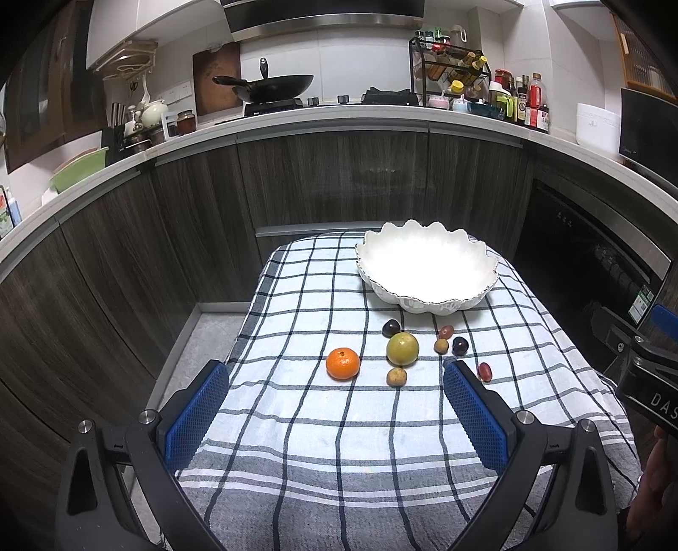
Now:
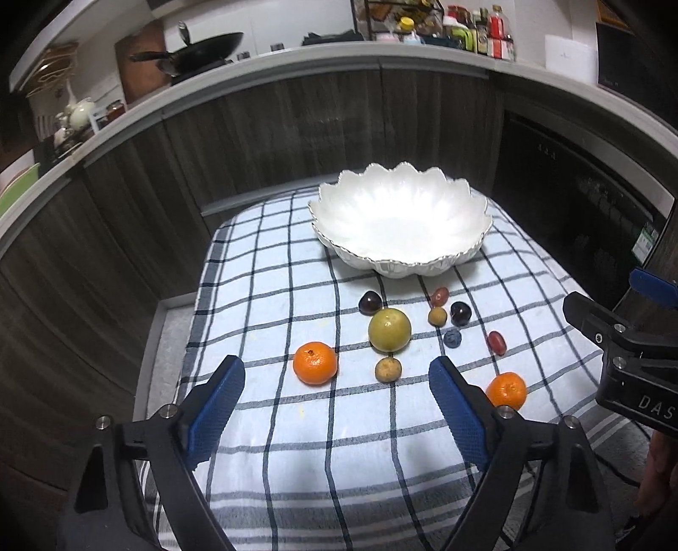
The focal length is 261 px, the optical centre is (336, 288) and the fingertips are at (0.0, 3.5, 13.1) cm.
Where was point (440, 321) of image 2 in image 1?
[442, 349]
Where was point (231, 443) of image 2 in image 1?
[264, 411]
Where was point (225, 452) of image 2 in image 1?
[258, 416]
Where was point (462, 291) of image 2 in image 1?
[465, 330]
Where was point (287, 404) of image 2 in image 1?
[315, 391]
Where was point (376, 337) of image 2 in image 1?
[391, 351]
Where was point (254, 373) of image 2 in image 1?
[292, 365]
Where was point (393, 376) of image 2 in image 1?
[399, 381]
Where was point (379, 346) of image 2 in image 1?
[392, 359]
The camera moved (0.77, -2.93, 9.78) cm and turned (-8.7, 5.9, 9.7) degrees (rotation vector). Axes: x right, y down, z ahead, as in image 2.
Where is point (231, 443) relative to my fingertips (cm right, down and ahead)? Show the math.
In image 1: (264, 411)
Lens distortion: too large to triangulate
Estimated depth ≈ 21.9 cm
Right of the camera ≈ -10.8 cm
Down from the camera ≈ 16.0 cm
From the fingertips = (right, down, depth) − fingertips = (-10.8, 16.0, 21.9) − (0.0, 3.5, 13.1) = (-10.8, 12.5, 8.8) cm
If I closed now, would that point be between the fingertips? no
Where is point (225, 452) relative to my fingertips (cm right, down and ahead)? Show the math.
In image 1: (258, 416)
Lens distortion: too large to triangulate
Estimated depth ≈ 20.7 cm
Right of the camera ≈ -11.1 cm
Down from the camera ≈ 16.4 cm
From the fingertips = (right, down, depth) − fingertips = (-11.1, 16.4, 20.7) − (0.0, 3.5, 13.1) = (-11.1, 12.9, 7.6) cm
If I closed now, would that point be between the fingertips? no
